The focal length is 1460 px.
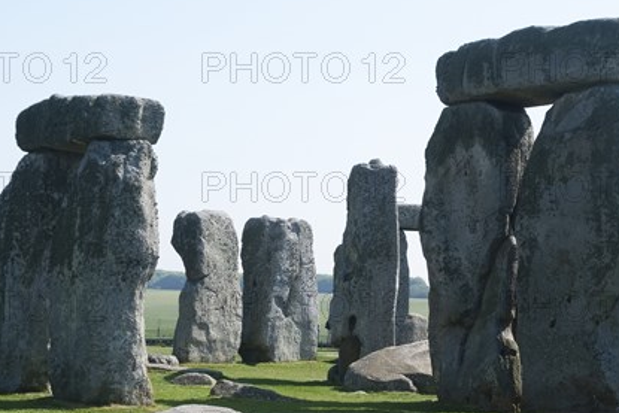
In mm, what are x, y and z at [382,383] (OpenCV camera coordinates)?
(1124, 2731, 22392)

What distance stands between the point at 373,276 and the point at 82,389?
11.5 m

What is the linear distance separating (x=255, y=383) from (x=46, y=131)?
692 cm

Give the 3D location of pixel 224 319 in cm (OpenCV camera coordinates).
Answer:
(-183, 244, 3140)

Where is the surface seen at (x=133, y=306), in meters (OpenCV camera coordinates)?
(-2.12, 1.20, 17.61)

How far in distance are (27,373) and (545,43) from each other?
814 cm

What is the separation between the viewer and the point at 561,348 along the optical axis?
17823 mm

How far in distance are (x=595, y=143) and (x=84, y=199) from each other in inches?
247

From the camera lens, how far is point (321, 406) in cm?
1882

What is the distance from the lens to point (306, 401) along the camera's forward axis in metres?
19.6

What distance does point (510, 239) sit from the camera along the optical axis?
20.4 m

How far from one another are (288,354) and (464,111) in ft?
45.1

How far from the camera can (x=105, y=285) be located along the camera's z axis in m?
17.5

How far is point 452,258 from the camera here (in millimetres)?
20773

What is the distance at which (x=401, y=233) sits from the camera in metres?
37.8

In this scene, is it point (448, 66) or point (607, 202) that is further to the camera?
point (448, 66)

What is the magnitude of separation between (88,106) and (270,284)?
15566 millimetres

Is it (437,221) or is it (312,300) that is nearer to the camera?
(437,221)

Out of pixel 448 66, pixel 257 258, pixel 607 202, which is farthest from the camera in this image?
pixel 257 258

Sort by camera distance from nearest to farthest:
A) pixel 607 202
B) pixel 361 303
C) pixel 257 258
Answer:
pixel 607 202 → pixel 361 303 → pixel 257 258

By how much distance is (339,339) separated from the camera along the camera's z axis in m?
28.4

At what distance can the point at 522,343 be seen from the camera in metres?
18.4

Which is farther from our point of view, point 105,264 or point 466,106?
point 466,106
